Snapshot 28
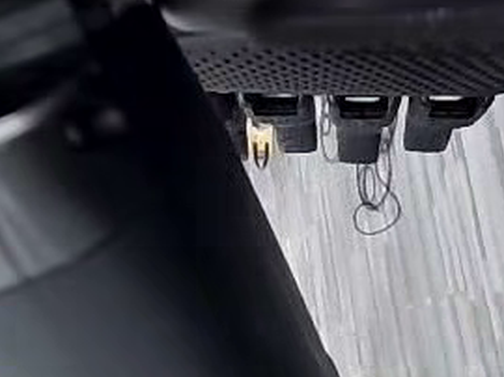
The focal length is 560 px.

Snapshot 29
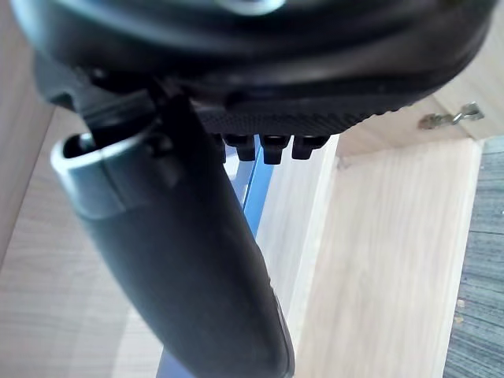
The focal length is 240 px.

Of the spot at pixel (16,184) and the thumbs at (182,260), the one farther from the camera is the spot at pixel (16,184).
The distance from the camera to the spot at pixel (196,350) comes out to 62 mm.
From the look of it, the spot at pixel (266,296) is 65 mm from the camera.
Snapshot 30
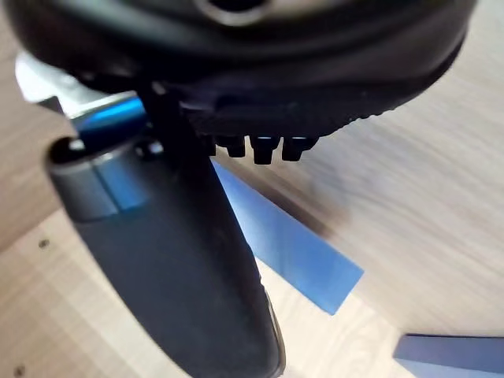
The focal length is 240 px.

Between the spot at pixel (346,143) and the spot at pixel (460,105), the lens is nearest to the spot at pixel (460,105).
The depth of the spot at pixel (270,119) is 66 mm.
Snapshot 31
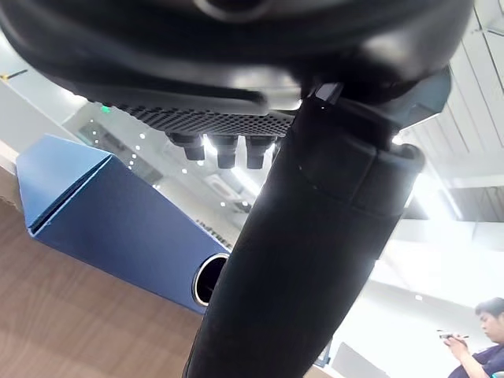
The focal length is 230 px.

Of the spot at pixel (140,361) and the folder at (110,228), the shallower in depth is the folder at (110,228).
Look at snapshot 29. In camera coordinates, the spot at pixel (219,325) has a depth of 60 mm.
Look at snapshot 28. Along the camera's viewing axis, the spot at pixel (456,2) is 54 mm out.
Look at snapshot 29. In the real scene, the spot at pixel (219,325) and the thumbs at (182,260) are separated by 22 mm, point to point.
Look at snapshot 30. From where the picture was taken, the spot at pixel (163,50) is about 44 mm away.
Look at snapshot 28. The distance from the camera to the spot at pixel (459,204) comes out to 1448 mm.
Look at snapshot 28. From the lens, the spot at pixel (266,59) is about 71 mm away.
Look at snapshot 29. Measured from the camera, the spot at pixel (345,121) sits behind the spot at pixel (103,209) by 22 mm.
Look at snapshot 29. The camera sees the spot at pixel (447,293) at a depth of 494 mm.
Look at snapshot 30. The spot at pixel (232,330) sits 64 mm from the camera.
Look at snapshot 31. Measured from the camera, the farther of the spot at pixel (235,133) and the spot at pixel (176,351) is the spot at pixel (176,351).
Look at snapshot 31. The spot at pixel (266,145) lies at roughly 135 mm from the camera.
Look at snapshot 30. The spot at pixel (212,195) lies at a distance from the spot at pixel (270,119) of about 28 mm.
